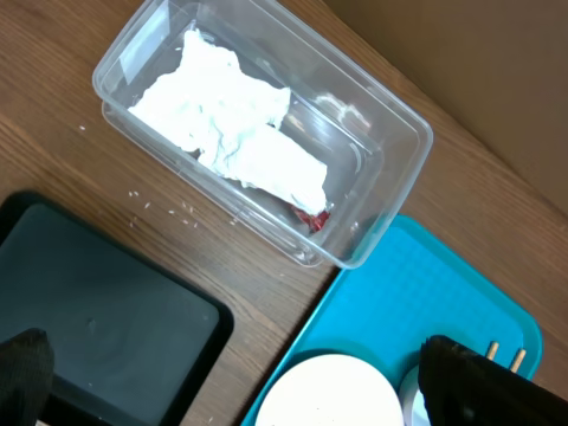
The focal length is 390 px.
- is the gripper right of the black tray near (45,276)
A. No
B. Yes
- B. Yes
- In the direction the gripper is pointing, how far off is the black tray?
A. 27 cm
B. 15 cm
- A. 27 cm
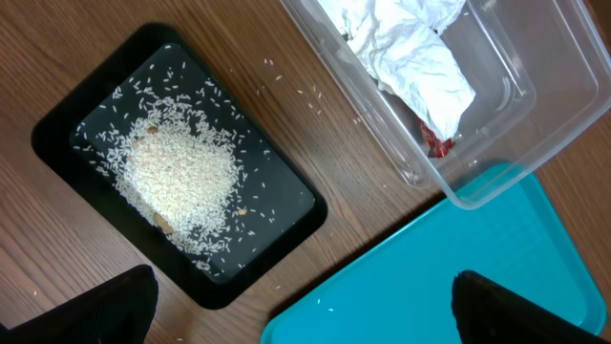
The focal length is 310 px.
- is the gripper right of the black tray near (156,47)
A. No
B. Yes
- B. Yes
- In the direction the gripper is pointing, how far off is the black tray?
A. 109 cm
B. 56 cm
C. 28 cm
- C. 28 cm
